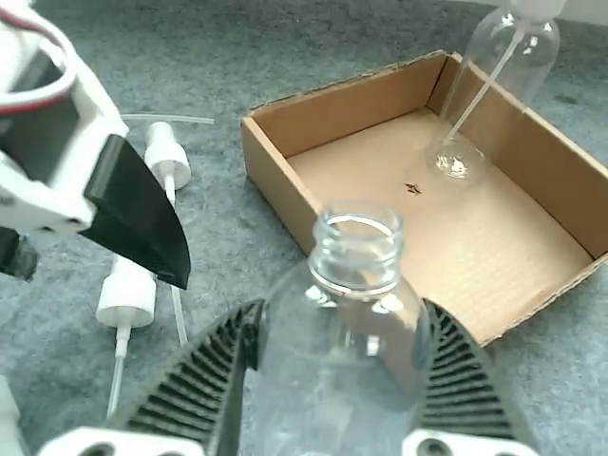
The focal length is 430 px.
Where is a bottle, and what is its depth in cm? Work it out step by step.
Position in the image: (345, 332)
Edges: (260, 325), (430, 337)
Apparent size = √((430 − 260)² + (337 − 325)²) = 170 px
Actual size ≈ 4.3 cm
Distance = focal length × actual size ÷ apparent size = 430 × 4.3 ÷ 170 = 10.9 cm
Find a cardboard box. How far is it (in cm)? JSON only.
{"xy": [495, 251], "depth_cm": 24.2}
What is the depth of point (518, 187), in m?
0.273
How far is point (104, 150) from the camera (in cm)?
12.2
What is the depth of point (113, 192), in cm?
12.0
